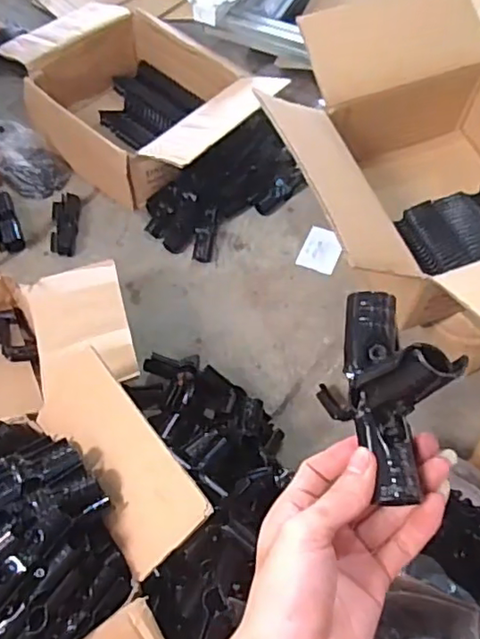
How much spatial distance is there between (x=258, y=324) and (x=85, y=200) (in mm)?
427

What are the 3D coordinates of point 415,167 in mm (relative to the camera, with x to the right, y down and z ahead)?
(273, -231, 1021)

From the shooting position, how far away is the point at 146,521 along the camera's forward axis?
25.70 inches

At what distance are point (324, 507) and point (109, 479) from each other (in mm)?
433

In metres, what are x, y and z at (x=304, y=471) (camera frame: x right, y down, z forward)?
(0.040, 0.098, 0.370)

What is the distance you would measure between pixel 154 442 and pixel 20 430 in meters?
0.213

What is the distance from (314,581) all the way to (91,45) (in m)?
1.215

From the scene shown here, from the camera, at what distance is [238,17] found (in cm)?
126.3

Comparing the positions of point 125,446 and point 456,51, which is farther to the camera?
point 456,51

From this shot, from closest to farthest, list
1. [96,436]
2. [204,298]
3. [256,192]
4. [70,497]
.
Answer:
1. [70,497]
2. [96,436]
3. [204,298]
4. [256,192]

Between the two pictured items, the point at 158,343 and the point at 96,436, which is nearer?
the point at 96,436

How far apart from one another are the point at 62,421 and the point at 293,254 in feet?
1.806

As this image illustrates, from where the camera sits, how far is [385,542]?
341 mm

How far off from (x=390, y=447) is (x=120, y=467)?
42.4 centimetres

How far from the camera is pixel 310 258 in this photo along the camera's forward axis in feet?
3.628

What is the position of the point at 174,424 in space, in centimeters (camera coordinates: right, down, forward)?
(-9.7, 15.6, 83.7)

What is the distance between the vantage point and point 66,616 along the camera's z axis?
1.970 ft

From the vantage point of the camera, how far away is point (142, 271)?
1.088 meters

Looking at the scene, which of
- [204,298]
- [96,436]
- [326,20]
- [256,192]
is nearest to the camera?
[96,436]

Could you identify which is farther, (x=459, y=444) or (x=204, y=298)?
(x=204, y=298)

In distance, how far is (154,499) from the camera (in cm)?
65.1

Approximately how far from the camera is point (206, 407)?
0.903 meters

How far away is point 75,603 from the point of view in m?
0.608
